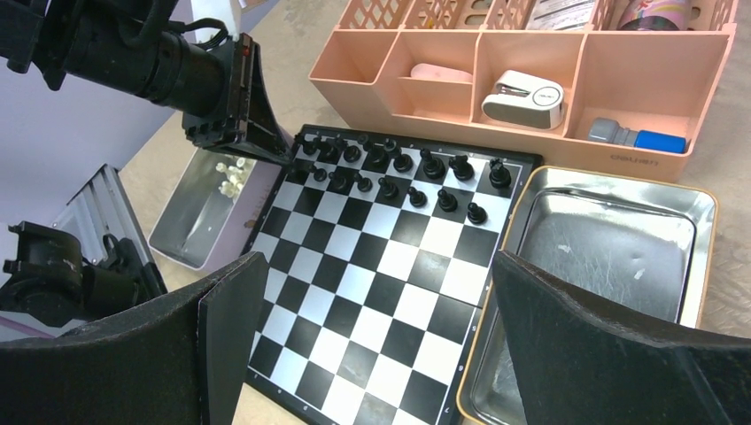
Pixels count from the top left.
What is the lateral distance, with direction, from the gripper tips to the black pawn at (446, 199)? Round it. right: 6 centimeters
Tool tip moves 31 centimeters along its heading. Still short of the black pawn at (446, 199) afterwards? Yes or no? no
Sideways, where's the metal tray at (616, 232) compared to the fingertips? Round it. right: 18 centimeters
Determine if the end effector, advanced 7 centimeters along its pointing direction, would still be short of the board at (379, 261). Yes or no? yes
